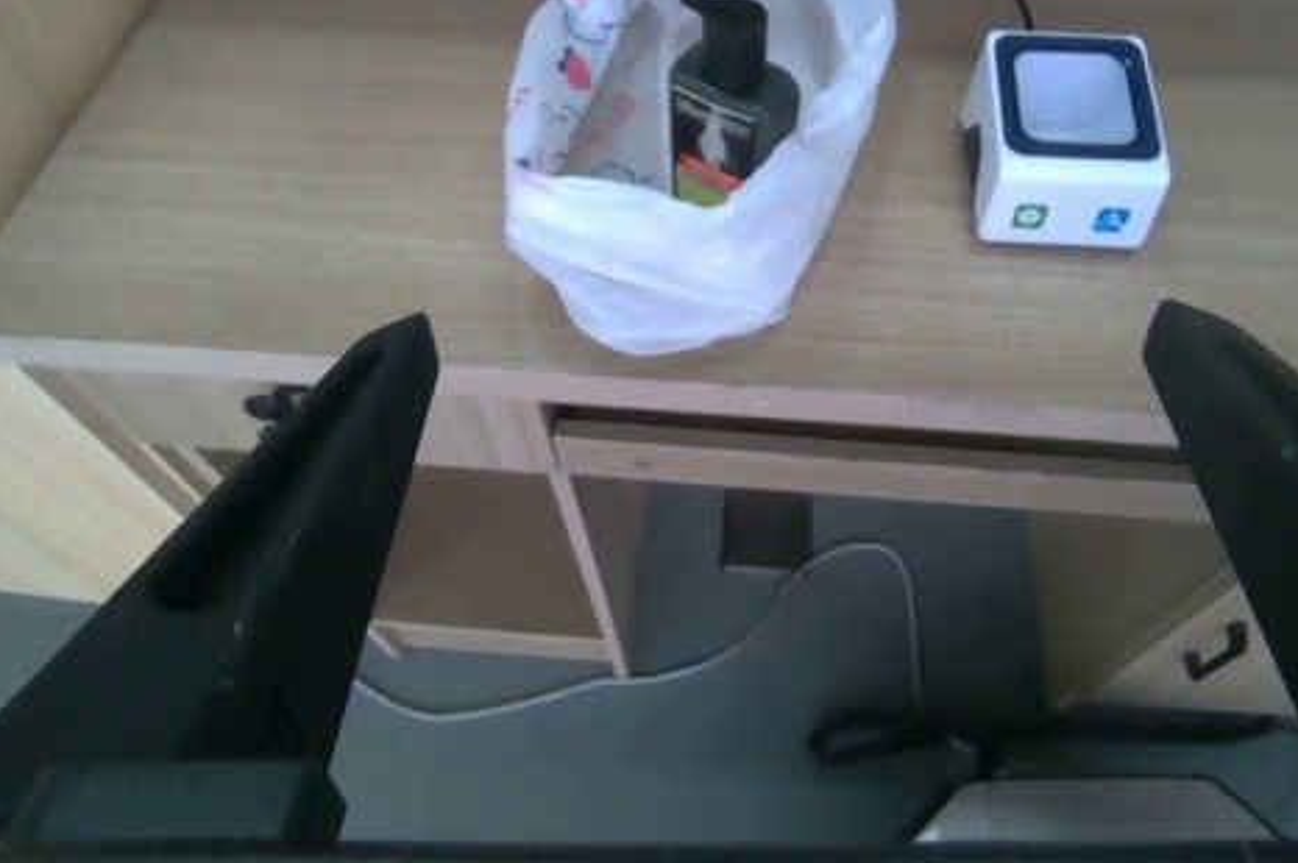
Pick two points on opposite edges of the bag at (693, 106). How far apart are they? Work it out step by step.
True size ≈ 18.8 cm
Endpoints: (521, 55), (852, 153)
Size in pixels = sqrt((852 - 521)^2 + (153 - 55)^2) = 345 px
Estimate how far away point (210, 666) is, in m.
0.076
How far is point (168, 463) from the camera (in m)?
0.749
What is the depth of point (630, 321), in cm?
45.6
